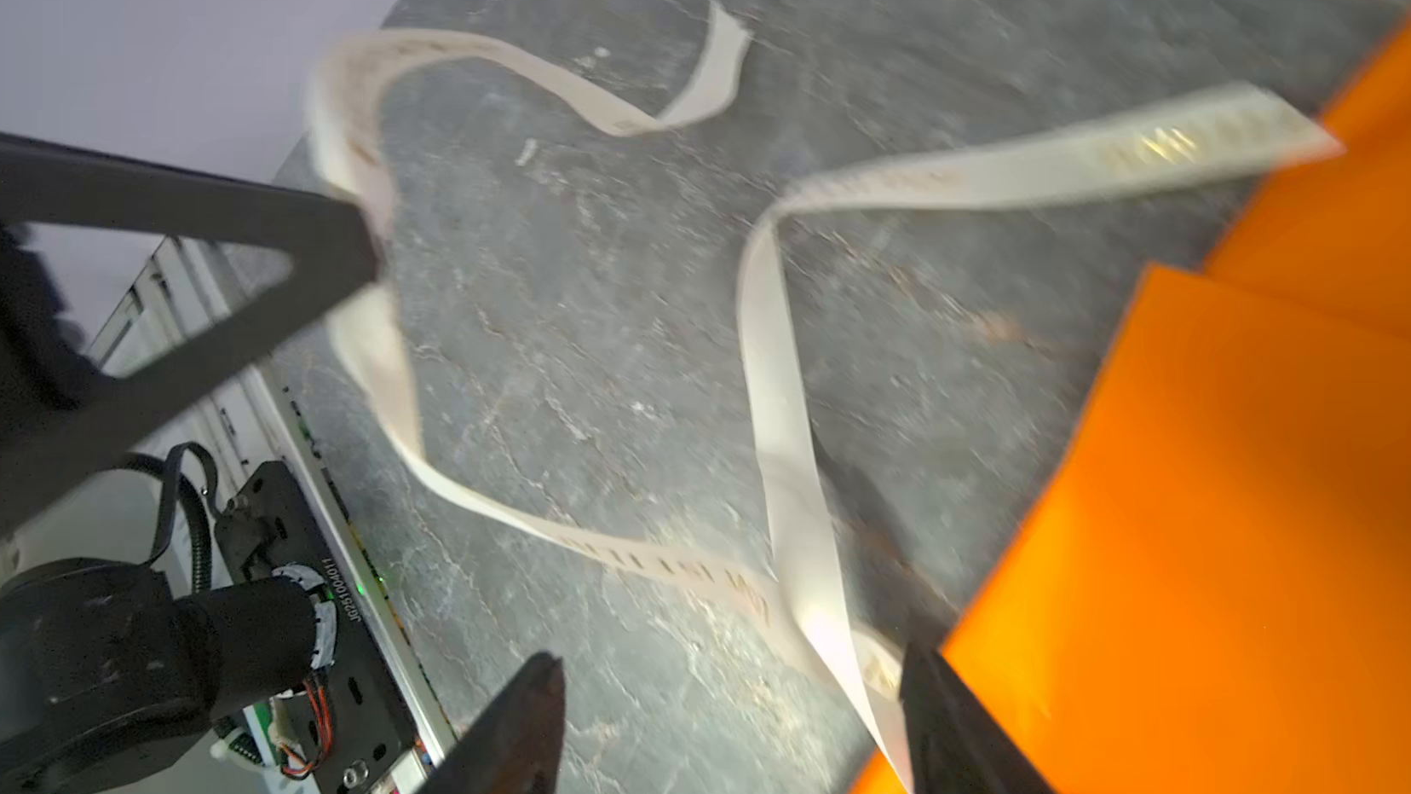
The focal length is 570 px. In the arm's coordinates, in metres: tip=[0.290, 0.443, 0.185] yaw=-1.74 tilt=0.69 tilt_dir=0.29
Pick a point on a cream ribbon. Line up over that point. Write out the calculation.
Cream ribbon: at (1227, 132)
Spot straight below the gripper: (859, 533)
Error right in the picture ~ 0.146 m
Error up in the picture ~ 0.148 m
Picture right, in the arm's axes = (cos(yaw), sin(yaw)) = (cos(-1.74), sin(-1.74)) = (-0.168, -0.986)
Picture up, in the arm's axes = (-sin(yaw), cos(yaw)) = (0.986, -0.168)
Move = error right * picture right + error up * picture up = 0.146 * (-0.168, -0.986) + 0.148 * (0.986, -0.168) = (0.121, -0.169) m
Goal = tip + move = (0.290, 0.443) + (0.121, -0.169) = (0.411, 0.274) m
Distance to move = sqrt(0.121**2 + (-0.169)**2) = 0.208 m
Lined up before the move (within 0.02 m)? 0.208 >= 0.02, so no
